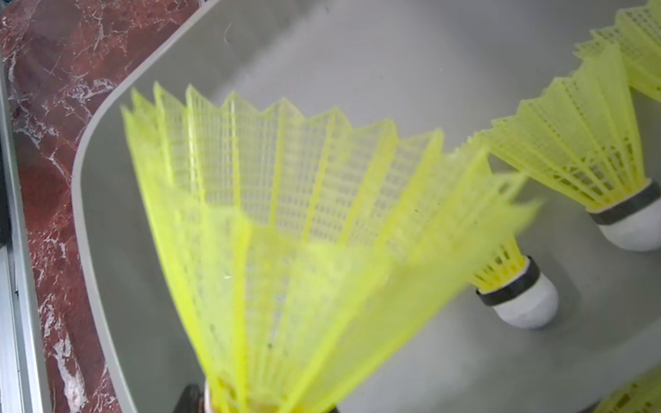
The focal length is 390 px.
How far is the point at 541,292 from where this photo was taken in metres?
0.188

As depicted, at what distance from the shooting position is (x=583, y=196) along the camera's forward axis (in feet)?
0.641

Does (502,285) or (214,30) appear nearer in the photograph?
(502,285)

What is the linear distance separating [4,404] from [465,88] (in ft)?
1.273

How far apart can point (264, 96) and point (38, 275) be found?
0.781 feet

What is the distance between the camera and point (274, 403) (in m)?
0.067

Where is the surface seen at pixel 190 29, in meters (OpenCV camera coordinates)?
(-0.093, -0.110, 0.238)

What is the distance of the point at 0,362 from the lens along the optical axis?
0.272 meters

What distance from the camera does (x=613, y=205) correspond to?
192 mm

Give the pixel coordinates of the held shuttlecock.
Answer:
(294, 230)

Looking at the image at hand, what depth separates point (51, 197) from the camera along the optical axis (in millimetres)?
312

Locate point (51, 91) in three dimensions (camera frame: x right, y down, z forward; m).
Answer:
(-0.296, -0.114, 0.355)

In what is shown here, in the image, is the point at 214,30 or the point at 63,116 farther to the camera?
the point at 63,116

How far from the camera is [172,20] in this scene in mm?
336

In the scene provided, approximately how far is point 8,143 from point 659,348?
48.6 centimetres

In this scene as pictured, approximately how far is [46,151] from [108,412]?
0.238 meters

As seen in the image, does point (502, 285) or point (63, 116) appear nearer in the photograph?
point (502, 285)

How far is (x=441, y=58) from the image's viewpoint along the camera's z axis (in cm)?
25.5
